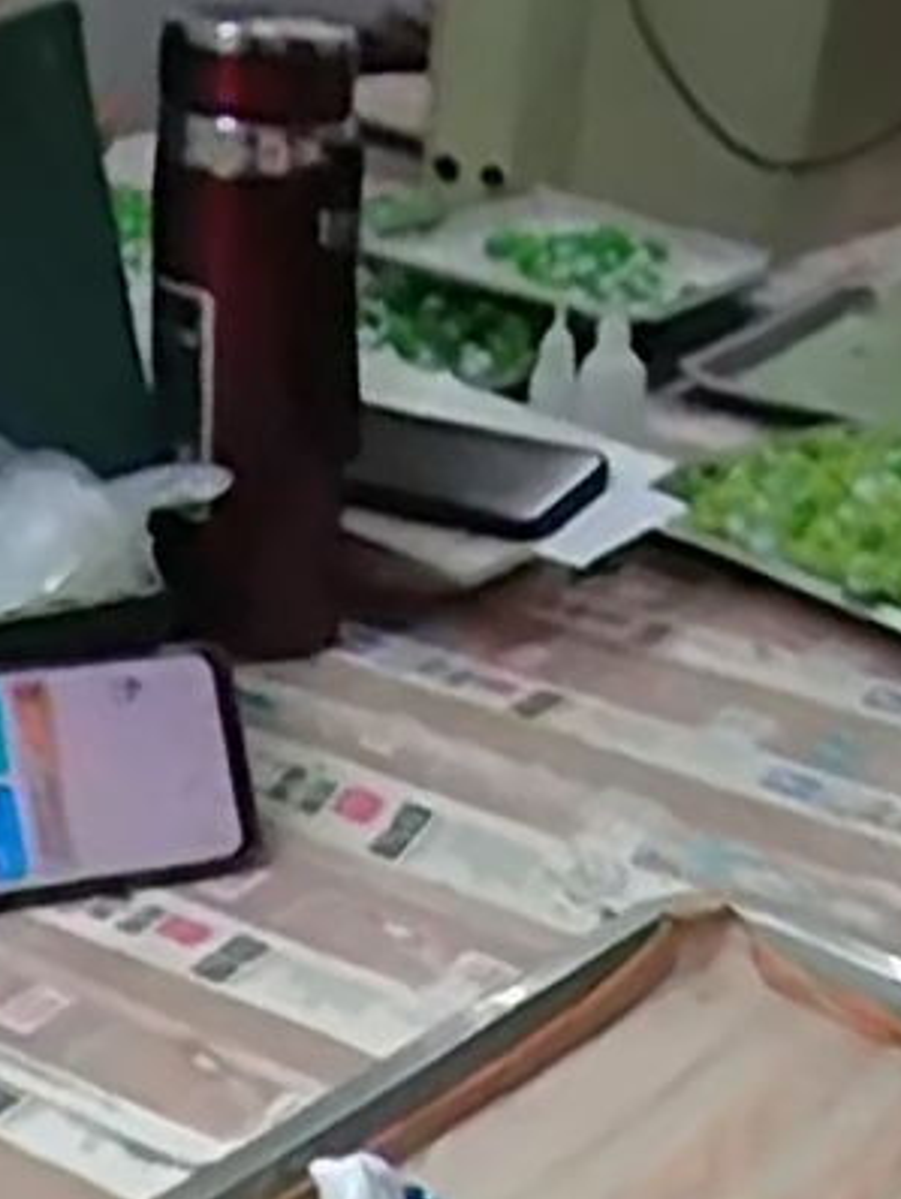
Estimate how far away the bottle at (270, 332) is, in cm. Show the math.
Endpoints: (254, 12), (254, 660)
True size ≈ 24.5 cm
Size in the image = 660 - 12 = 648 px
Focal length ≈ 2030 px
Depth = focal length * true size / size in the image = 2030 * 24.5 / 648 = 76.8 cm
